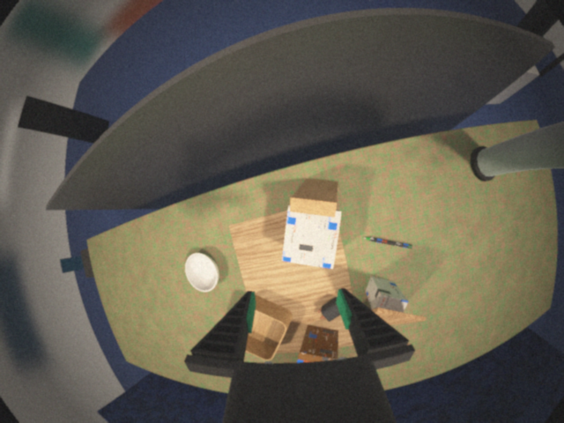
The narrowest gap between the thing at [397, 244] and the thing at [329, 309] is 150 millimeters.
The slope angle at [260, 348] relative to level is 90°.
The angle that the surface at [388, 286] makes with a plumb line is 0°.
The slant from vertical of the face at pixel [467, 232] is 90°.
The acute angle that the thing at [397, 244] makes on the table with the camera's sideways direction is 10°.
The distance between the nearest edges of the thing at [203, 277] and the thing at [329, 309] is 259 millimeters.
